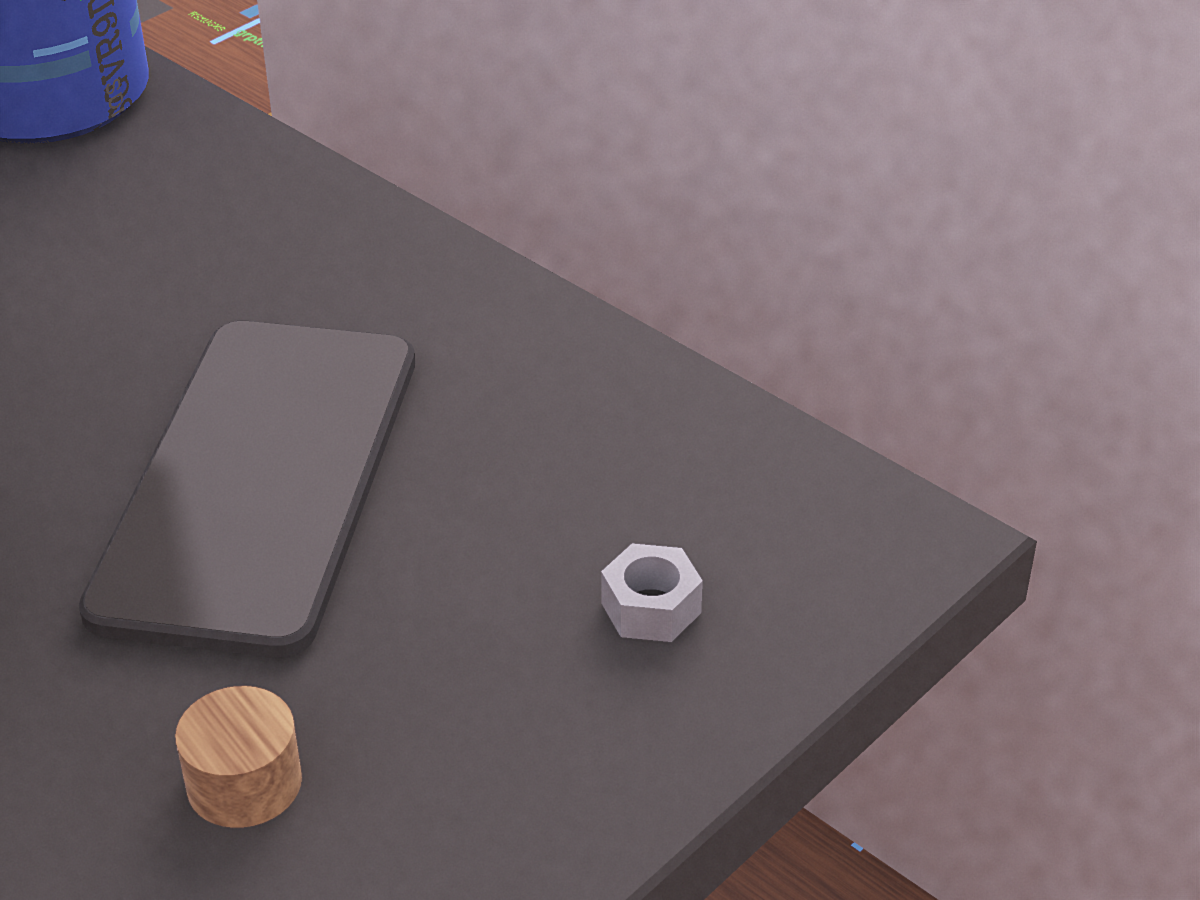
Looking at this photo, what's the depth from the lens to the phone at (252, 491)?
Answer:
24.5 inches
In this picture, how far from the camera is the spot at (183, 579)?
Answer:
23.4 inches
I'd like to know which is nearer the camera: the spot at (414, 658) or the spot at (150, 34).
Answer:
the spot at (414, 658)
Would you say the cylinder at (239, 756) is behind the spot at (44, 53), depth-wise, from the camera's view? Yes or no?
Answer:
no
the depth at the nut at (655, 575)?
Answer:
23.6 inches
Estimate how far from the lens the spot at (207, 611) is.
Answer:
23.0 inches
